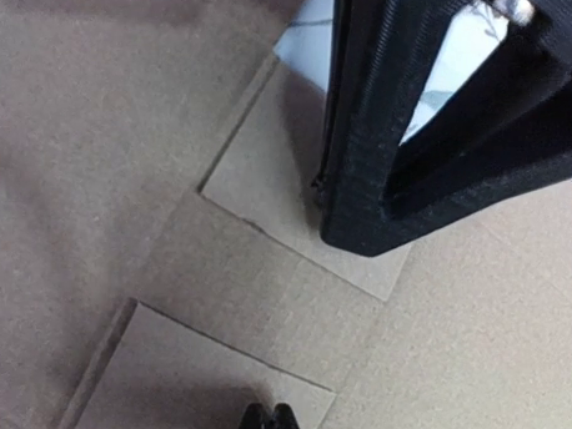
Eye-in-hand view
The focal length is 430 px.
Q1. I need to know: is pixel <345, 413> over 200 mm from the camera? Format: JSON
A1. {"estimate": false}

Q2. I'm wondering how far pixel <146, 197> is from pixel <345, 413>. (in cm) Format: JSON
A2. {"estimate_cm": 7.7}

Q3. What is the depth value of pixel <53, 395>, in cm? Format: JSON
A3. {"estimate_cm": 8.2}

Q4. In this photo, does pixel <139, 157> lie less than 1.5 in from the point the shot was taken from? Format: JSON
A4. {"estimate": false}

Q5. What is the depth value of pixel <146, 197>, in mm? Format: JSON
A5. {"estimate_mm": 90}

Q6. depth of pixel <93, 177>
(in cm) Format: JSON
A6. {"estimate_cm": 8.6}

